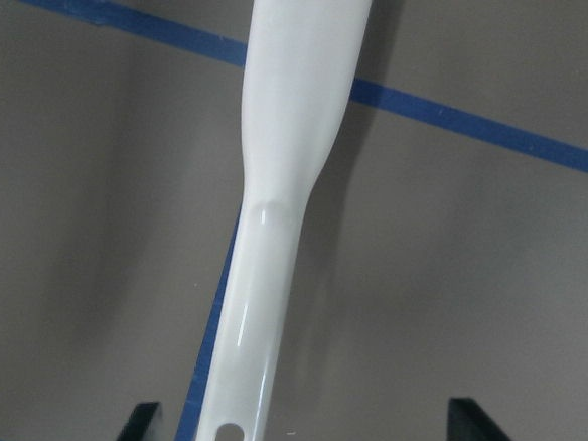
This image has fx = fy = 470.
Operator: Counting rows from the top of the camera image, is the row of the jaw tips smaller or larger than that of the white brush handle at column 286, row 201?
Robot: Larger
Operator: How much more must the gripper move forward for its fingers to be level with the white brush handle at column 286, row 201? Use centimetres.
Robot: 1.7 centimetres
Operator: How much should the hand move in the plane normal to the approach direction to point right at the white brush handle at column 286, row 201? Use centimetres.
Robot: Left 0.5 centimetres, then up 7.2 centimetres
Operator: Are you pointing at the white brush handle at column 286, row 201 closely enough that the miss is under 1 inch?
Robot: No
